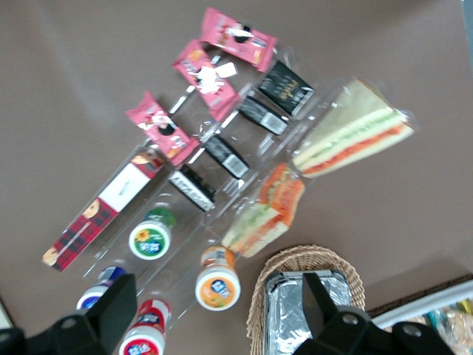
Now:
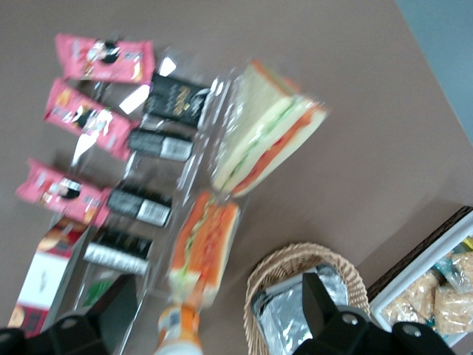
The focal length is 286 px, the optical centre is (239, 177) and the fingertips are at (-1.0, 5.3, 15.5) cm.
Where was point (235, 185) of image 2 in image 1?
[311, 166]
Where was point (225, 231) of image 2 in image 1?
[294, 196]
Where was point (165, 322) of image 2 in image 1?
[212, 255]
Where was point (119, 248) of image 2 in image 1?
[196, 184]
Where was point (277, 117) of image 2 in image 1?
[374, 121]
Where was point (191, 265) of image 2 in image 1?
[273, 205]
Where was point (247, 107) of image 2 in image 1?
[348, 109]
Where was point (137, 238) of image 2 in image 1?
[208, 184]
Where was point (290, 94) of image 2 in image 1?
[391, 107]
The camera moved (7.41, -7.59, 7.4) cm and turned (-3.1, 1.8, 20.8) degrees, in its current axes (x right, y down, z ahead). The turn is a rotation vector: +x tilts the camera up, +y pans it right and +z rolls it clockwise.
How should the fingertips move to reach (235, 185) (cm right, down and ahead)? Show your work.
In image 1: (311, 166)
Lens distortion: small
Without the rotation = (311, 166) rotated by (3.1, -1.8, -20.8) degrees = (291, 128)
Disparity in y = 128 − 185 = -57 px
Pixels from centre = 128 − 177 = -49 px
Depth = (focal length × move down − pixels from centre × move ahead) / disparity = (286 × (-7.59) − (-49) × 7.4) / (-57) = (-2170.74 − (-362.6)) / (-57) = -1808.14 / (-57) = 31.7 cm
Right of the camera = (x − centre x) × depth / focal length = (235 − 239) × 31.7 / 286 = -0.4 cm
Down from the camera = (y − centre y) × depth / focal length = (185 − 177) × 31.7 / 286 = 0.9 cm
Offset = (right, down, depth) − fingertips = (-0.4, 0.9, 31.7) − (-1.0, 5.3, 15.5) = (0.6, -4.4, 16.2) cm
If I closed now, would that point be between the fingertips? no
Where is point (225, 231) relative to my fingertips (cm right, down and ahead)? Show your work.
In image 1: (294, 196)
Lens distortion: small
Without the rotation = (294, 196) rotated by (3.1, -1.8, -20.8) degrees = (285, 162)
Disparity in y = 162 − 231 = -69 px
Pixels from centre = 162 − 177 = -15 px
Depth = (focal length × move down − pixels from centre × move ahead) / disparity = (286 × (-7.59) − (-15) × 7.4) / (-69) = (-2170.74 − (-111)) / (-69) = -2059.74 / (-69) = 29.9 cm
Right of the camera = (x − centre x) × depth / focal length = (225 − 239) × 29.9 / 286 = -1.5 cm
Down from the camera = (y − centre y) × depth / focal length = (231 − 177) × 29.9 / 286 = 5.6 cm
Offset = (right, down, depth) − fingertips = (-1.5, 5.6, 29.9) − (-1.0, 5.3, 15.5) = (-0.5, 0.3, 14.4) cm
If I closed now, would that point be between the fingertips? no
